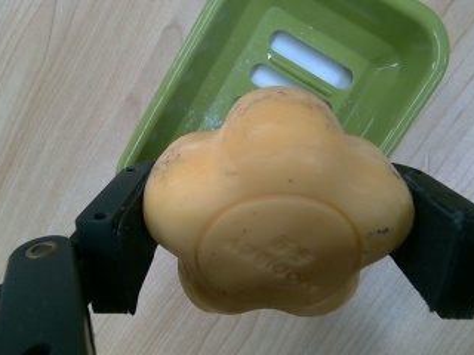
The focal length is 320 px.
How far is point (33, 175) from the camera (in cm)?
17.3
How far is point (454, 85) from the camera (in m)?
0.153
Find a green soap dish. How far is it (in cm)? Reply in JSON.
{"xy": [375, 42], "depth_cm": 13.8}
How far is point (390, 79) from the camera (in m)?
0.138
